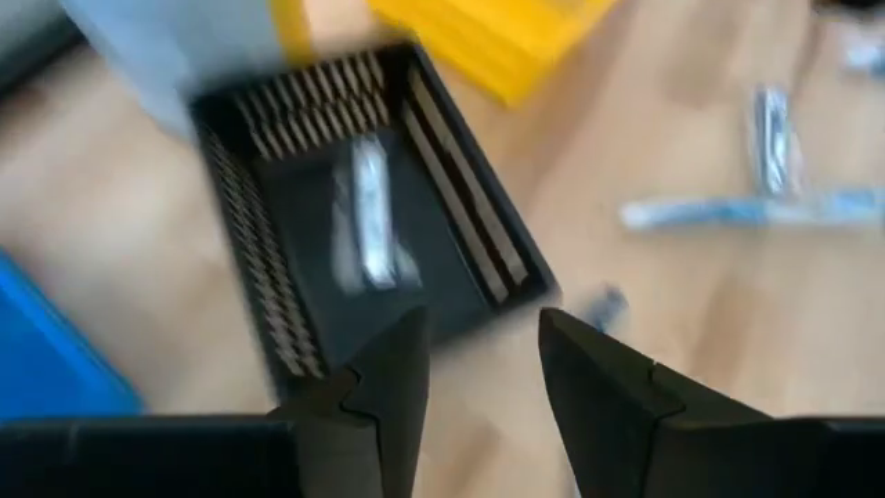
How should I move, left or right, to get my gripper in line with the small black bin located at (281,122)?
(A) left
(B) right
A
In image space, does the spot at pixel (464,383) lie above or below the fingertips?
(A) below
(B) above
A
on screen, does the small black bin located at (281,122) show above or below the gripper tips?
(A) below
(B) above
B
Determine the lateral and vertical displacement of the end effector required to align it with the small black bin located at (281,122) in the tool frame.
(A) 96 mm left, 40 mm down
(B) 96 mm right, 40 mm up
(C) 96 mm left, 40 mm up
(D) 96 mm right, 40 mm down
C
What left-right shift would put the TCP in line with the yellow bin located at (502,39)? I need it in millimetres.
19 mm right
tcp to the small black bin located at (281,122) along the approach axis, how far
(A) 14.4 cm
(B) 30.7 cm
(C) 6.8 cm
A
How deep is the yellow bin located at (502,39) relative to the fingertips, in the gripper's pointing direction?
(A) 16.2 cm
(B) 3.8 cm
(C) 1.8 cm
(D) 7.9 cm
A
